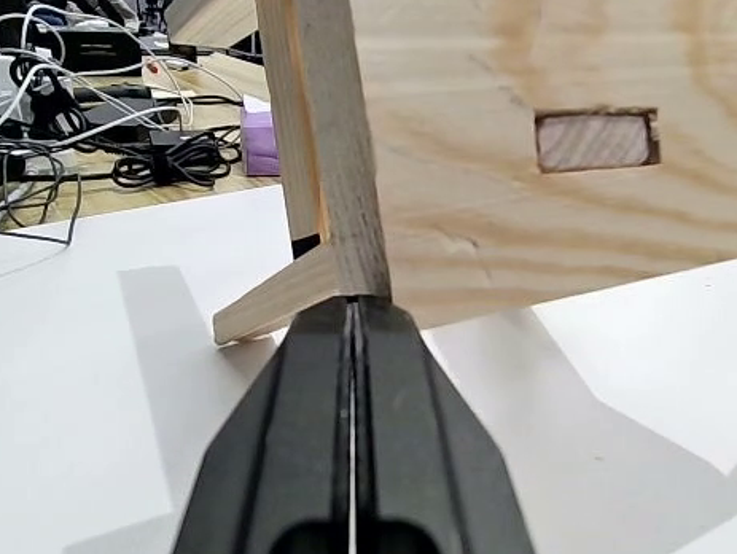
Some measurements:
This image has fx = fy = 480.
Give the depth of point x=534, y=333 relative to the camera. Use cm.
34.3
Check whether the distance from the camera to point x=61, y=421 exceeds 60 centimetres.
No.
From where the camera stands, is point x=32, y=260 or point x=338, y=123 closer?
point x=338, y=123
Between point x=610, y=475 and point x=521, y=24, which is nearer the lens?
point x=521, y=24
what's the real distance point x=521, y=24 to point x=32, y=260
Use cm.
39.0
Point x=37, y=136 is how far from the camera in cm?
56.0
